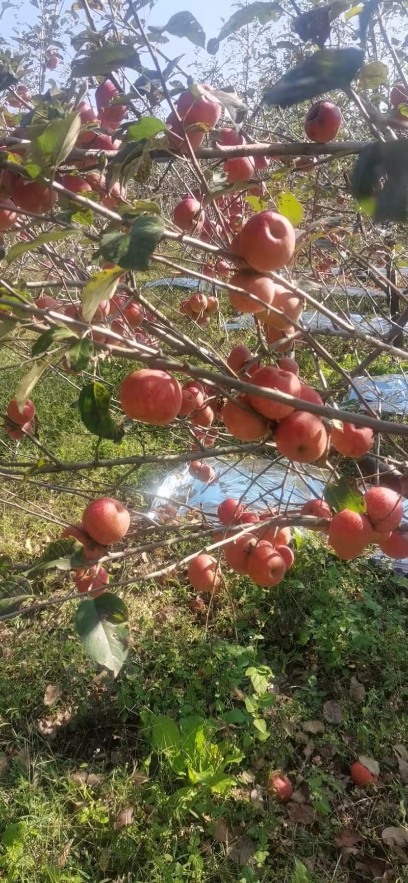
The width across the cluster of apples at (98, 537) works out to 9.0 cm.
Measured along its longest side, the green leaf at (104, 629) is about 10.3 cm.
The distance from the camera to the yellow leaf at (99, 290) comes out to 71.2 cm.
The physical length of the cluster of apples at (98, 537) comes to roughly 15.7 cm.
